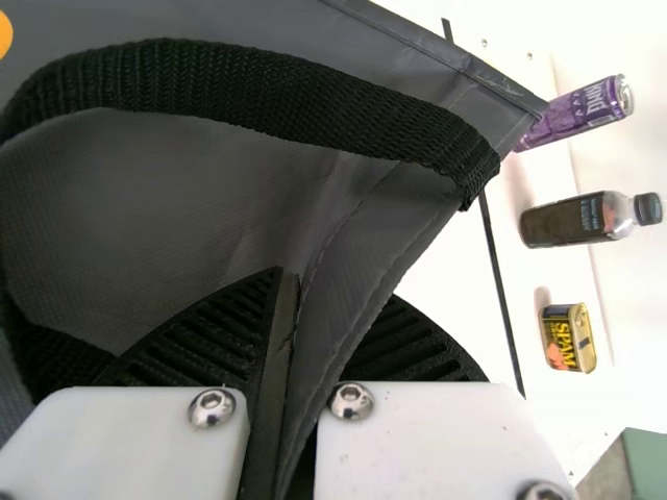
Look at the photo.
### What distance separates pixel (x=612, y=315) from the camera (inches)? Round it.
28in

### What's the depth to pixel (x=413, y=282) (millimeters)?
459mm

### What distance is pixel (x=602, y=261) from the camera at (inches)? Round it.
28in

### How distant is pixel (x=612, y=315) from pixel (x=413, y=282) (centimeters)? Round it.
48cm

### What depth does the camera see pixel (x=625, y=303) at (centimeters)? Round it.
69cm

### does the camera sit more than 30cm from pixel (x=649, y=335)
yes

